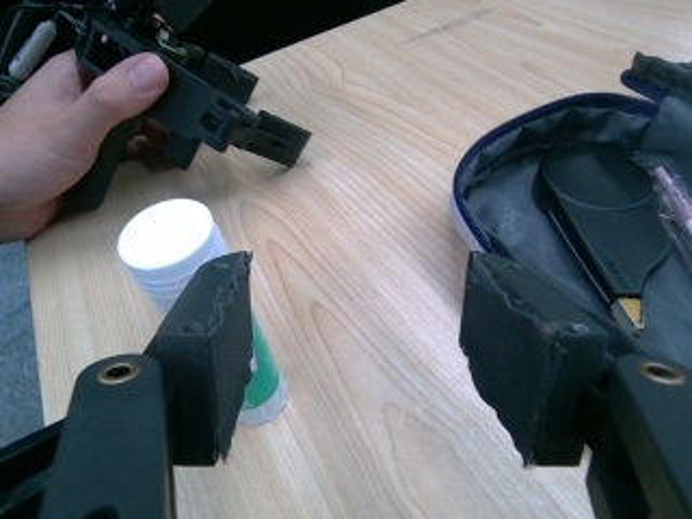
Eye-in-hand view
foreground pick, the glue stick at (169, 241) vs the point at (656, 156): The glue stick at (169, 241)
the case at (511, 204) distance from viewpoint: 0.224 m
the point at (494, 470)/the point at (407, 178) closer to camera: The point at (494, 470)
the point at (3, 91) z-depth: 0.257 m
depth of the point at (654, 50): 0.328 m
